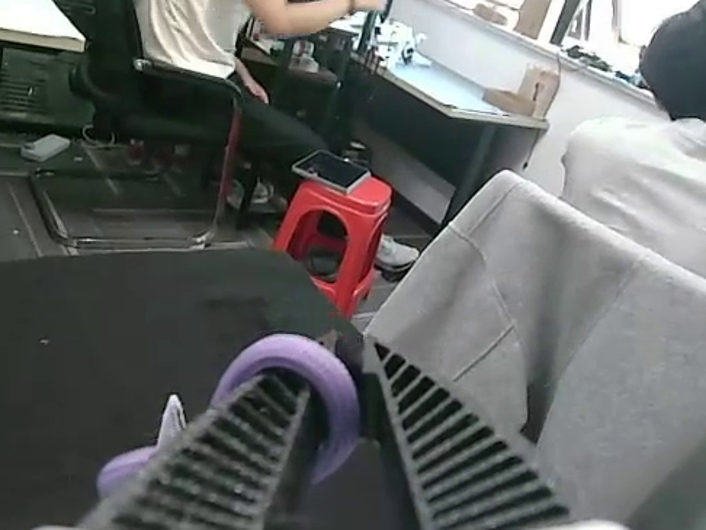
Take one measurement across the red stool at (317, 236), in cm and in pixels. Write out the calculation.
True size ≈ 29.6 cm
Endpoints: (279, 228), (375, 250)
Size in the image = √((375 - 279)² + (250 - 228)²) = 98 px
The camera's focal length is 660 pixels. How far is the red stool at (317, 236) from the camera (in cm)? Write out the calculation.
Depth = focal length × true size / size in the image = 660 × 29.6 / 98 = 199.3 cm
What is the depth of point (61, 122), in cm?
258.7
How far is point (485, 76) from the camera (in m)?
2.982
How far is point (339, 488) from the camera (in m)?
0.571
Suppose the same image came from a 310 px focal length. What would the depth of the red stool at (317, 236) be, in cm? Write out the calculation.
Depth = focal length × true size / size in the image = 310 × 29.6 / 98 = 93.6 cm
